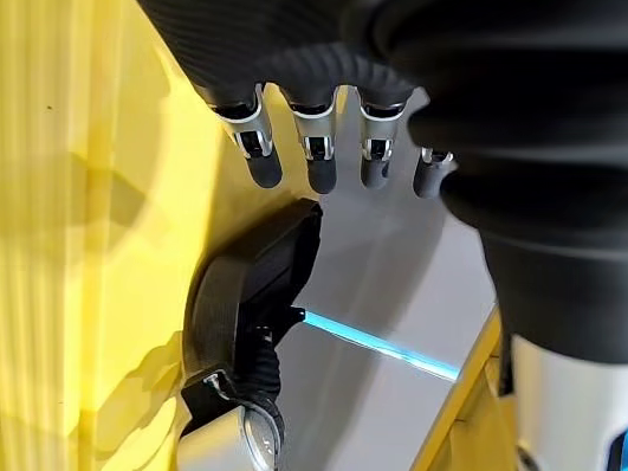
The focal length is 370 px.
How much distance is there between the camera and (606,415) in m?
0.05

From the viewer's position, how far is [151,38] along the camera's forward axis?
192 mm

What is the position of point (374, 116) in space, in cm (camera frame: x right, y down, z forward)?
(2.4, -4.6, 14.8)

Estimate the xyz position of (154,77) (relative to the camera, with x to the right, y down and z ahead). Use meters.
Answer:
(-0.080, -0.079, 0.202)

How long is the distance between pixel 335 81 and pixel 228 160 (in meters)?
0.22

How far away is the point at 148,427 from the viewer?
31.2 cm

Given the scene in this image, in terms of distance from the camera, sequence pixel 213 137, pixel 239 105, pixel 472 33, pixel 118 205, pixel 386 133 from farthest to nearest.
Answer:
pixel 213 137 > pixel 118 205 > pixel 386 133 > pixel 239 105 > pixel 472 33

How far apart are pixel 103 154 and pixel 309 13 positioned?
0.15m

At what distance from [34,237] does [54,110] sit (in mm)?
61

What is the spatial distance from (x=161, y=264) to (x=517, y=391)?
24.5 centimetres

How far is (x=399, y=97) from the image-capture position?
0.413ft

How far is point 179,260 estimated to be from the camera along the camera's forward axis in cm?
28.4

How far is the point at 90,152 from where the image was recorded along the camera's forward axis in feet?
0.60

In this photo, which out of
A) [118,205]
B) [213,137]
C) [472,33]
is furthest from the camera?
[213,137]

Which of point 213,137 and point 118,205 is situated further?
point 213,137

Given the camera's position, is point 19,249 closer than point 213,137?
Yes

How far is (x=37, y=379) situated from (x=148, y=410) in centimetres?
10.9

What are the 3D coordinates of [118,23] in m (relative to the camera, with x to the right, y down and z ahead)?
(-0.083, -0.091, 0.174)

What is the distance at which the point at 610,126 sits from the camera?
0.141 feet

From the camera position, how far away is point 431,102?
0.06 metres

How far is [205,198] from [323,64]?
0.22 metres

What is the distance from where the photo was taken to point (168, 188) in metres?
0.24

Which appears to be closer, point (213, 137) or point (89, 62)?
point (89, 62)
